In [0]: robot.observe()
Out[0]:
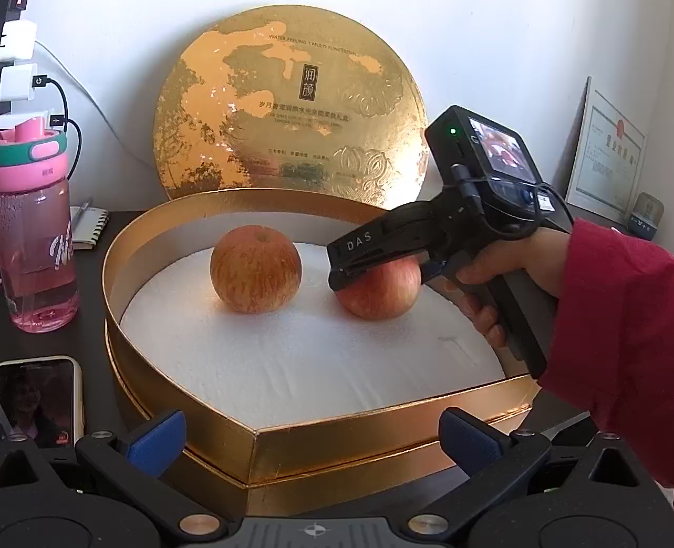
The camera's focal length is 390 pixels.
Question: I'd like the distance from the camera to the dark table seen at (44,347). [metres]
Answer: 0.247

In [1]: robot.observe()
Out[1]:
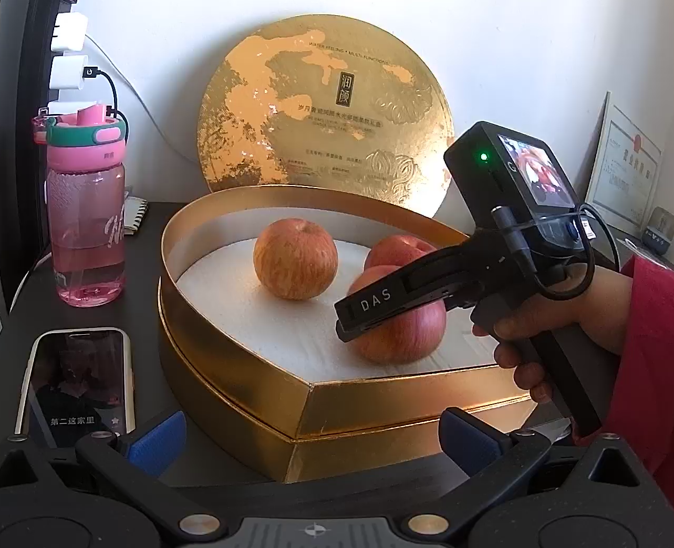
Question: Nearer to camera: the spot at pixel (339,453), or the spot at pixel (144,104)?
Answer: spot at pixel (339,453)

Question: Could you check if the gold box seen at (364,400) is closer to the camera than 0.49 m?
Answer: yes

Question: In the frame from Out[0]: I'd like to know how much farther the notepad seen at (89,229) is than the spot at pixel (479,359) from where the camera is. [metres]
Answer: 0.057

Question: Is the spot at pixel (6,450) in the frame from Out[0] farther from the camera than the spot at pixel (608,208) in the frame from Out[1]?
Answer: no

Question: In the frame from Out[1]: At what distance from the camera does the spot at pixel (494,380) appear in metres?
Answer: 0.240

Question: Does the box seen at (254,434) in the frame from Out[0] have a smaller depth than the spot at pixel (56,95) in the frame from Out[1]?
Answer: yes

